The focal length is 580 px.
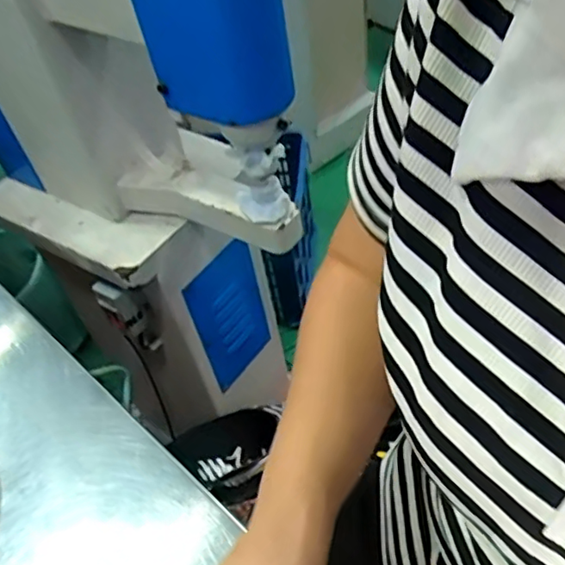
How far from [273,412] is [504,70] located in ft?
2.79

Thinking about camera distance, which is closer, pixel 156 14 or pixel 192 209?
pixel 156 14

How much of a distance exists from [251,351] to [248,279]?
5.39 inches

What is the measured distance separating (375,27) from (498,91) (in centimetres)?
199.7

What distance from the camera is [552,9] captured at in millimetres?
184

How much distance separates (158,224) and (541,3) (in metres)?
0.62

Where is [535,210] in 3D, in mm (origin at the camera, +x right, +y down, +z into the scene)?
(84, -23, 194)

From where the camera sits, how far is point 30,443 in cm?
42.0

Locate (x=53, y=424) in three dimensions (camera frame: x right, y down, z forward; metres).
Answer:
(-0.167, 0.107, 0.433)

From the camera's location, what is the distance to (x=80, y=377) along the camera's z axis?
0.47 meters

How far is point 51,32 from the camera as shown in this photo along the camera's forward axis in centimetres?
70.0

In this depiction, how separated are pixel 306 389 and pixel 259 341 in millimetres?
681

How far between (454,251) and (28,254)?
4.500 ft

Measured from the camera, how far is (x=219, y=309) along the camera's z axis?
2.908 ft

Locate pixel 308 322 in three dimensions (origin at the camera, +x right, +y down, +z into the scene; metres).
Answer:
(0.017, 0.028, 0.371)

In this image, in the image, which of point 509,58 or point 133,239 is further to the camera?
point 133,239

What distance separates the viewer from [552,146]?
6.91 inches

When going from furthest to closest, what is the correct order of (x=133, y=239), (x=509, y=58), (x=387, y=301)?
(x=133, y=239) → (x=387, y=301) → (x=509, y=58)

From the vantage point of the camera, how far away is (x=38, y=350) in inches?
19.43

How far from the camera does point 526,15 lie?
0.19 metres

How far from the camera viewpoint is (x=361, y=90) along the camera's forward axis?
2.01 metres

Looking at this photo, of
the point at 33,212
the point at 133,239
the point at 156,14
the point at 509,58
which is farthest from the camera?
the point at 33,212

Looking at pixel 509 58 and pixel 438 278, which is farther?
pixel 438 278
